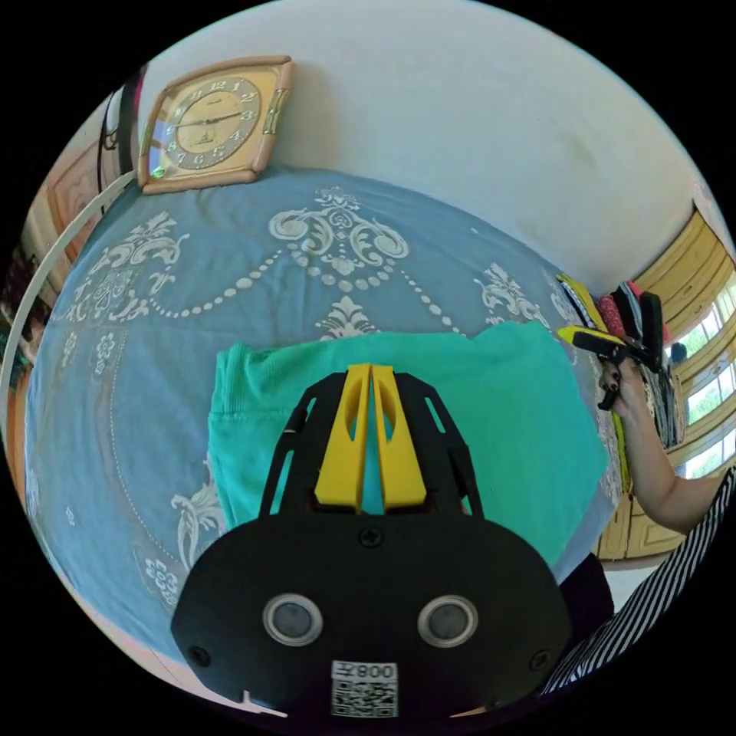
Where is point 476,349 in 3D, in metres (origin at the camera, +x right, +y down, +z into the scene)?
(0.158, -0.036, 0.297)

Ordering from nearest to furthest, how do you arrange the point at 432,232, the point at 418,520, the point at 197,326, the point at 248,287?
the point at 418,520
the point at 197,326
the point at 248,287
the point at 432,232

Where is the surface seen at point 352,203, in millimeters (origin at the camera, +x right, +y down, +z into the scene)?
(-41, -384, 396)

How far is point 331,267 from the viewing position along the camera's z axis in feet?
0.990

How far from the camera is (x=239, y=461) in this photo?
0.155 m

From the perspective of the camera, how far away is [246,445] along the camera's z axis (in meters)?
0.162

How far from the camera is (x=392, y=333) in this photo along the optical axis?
0.265 metres

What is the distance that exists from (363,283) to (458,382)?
196mm

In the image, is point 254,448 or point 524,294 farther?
point 524,294

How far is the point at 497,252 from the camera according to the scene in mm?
520

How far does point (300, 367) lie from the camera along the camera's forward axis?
21.0 centimetres

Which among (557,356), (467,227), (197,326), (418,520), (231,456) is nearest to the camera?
(418,520)

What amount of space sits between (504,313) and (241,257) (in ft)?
1.656

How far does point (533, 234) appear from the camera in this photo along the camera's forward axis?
0.645 m

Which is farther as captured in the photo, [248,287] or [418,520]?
[248,287]

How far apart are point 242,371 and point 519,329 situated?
18.18 inches

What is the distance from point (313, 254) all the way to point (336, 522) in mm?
347

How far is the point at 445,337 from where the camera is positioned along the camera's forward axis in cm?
28.9

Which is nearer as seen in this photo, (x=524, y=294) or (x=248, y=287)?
(x=248, y=287)

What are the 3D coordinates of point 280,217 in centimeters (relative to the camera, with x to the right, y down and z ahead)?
(-16.8, -29.2, 31.9)

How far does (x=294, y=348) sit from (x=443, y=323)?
0.749 feet

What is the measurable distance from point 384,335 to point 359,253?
177 millimetres

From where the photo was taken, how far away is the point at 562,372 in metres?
0.345
